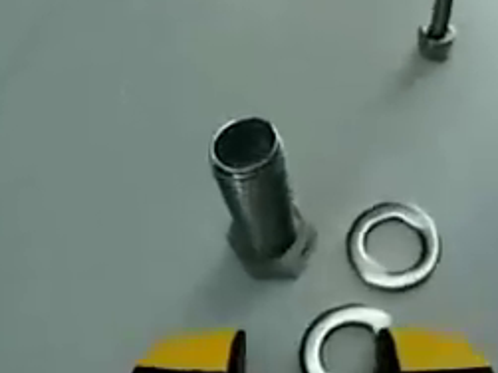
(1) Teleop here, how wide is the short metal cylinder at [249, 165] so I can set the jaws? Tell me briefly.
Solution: 1.8 centimeters wide.
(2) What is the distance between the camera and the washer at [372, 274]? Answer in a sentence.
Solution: I'd estimate 14.8 centimeters.
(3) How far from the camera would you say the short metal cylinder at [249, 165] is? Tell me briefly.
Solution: Roughly 10.7 centimeters from the viewpoint.
